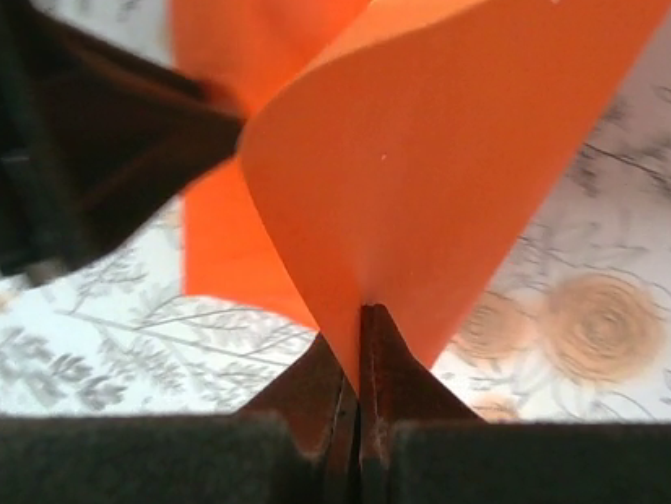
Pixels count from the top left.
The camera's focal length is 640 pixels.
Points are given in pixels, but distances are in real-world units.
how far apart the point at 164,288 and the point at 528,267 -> 0.167 meters
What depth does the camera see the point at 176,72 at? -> 0.253 meters
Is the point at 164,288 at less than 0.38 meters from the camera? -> yes
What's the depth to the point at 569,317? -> 0.224 meters
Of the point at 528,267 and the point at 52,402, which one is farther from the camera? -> the point at 52,402
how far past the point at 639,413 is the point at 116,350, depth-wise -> 0.103 meters
